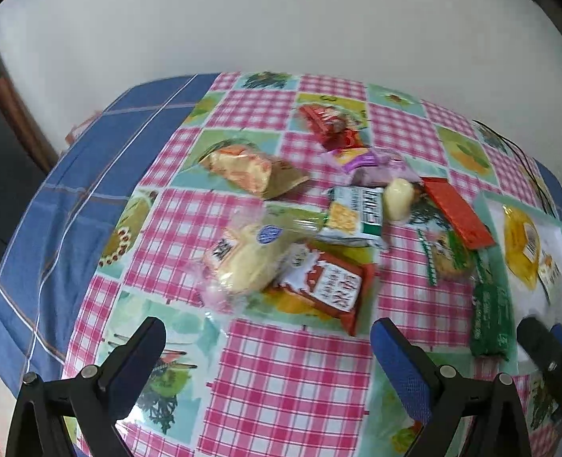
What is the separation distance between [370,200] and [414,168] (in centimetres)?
12.4

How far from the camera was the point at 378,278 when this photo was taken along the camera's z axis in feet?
0.691

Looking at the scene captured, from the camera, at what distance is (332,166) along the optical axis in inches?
10.28

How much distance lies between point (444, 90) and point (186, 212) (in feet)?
1.771

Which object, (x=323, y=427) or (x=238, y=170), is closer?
(x=323, y=427)

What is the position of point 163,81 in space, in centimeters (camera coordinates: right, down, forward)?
(-27.8, -36.9, 47.1)

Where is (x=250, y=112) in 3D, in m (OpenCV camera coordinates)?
(-0.045, -0.180, 0.348)

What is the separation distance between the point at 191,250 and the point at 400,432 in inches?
10.05

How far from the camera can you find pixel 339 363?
16.9 cm

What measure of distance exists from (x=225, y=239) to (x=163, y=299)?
91mm

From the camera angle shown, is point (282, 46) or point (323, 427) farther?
point (282, 46)

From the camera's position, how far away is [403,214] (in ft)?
0.778

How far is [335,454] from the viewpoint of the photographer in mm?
123

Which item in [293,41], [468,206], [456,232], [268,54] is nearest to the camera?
[456,232]

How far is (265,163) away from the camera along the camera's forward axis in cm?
22.5

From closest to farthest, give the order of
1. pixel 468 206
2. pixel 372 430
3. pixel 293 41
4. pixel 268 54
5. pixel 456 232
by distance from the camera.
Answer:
1. pixel 372 430
2. pixel 456 232
3. pixel 468 206
4. pixel 293 41
5. pixel 268 54

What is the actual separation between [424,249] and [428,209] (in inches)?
2.30

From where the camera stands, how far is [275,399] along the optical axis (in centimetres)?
15.4

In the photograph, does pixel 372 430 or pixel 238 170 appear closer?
pixel 372 430

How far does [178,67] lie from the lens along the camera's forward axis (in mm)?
454

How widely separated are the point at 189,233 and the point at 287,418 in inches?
7.65

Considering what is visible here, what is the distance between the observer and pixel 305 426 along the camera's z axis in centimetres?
14.0

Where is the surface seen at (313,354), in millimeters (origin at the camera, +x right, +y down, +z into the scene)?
(27, 99, 174)
